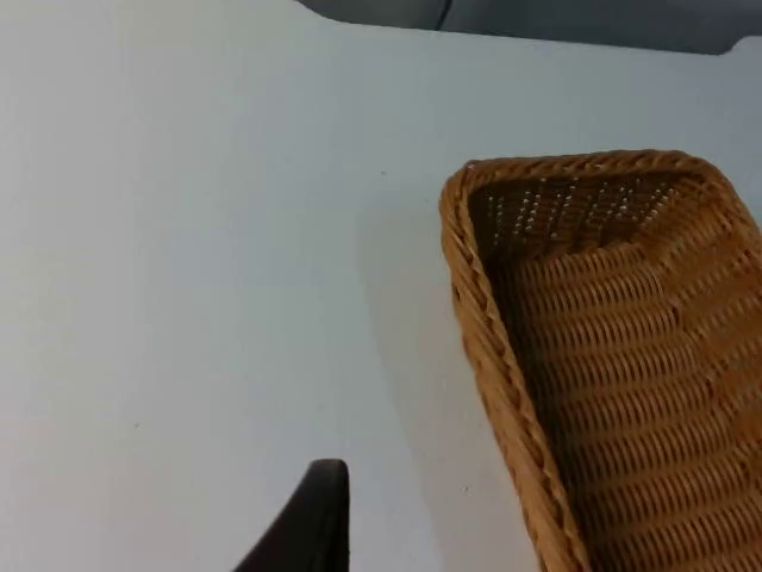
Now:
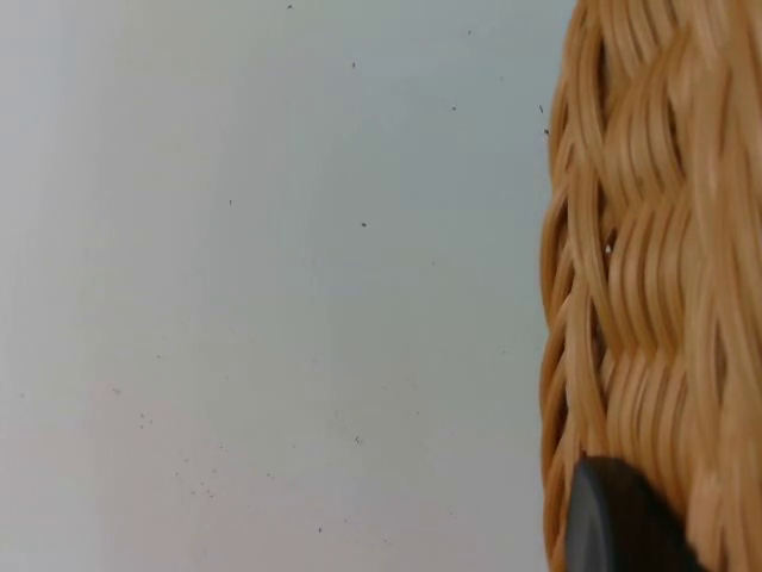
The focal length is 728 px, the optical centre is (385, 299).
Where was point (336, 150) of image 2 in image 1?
[424, 247]
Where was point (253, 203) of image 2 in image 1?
[379, 285]
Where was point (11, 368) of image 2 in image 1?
[251, 403]
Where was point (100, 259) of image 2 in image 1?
[293, 330]
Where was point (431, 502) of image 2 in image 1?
hidden
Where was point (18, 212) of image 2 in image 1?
[239, 308]
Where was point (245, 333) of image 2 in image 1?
[392, 366]
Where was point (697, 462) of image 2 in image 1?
moved
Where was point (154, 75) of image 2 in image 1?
[304, 219]
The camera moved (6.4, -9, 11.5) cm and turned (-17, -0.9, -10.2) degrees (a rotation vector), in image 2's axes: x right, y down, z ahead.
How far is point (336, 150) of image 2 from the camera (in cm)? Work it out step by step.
In image 1: (424, 247)
Lens distortion: small
With the camera's turn undone = (424, 247) rotated by (17, 0.9, 10.2) degrees = (468, 29)
Parallax in x = 468 - 336 = 132 px
Pixels from centre = 468 - 385 = 83 px
Depth = (focal length * move right - pixels from centre * move ahead) / parallax = (728 * 6.4 - 83 * 11.5) / 132 = (4659.2 - 954.5) / 132 = 3704.7 / 132 = 28.1 cm
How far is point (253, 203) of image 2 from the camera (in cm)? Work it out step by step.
In image 1: (379, 285)
Lens distortion: small
With the camera's turn undone = (379, 285) rotated by (17, 0.9, 10.2) degrees = (413, 62)
Parallax in x = 413 - 253 = 160 px
Pixels from centre = 413 - 385 = 28 px
Depth = (focal length * move right - pixels from centre * move ahead) / parallax = (728 * 6.4 - 28 * 11.5) / 160 = (4659.2 - 322) / 160 = 4337.2 / 160 = 27.1 cm
